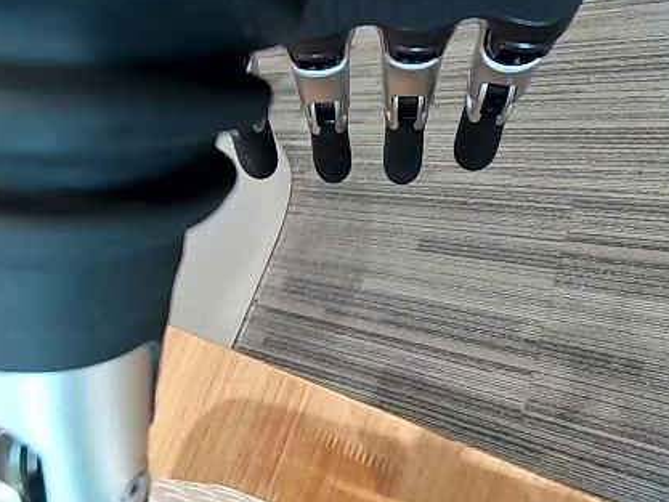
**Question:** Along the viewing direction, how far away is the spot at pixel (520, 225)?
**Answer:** 70.8 cm

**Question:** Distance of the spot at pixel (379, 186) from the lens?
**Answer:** 85.5 cm

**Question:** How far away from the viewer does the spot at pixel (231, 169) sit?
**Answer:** 6.6 cm

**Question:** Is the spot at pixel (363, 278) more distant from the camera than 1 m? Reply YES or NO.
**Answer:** NO

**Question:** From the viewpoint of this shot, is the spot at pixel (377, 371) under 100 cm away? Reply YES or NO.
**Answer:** YES

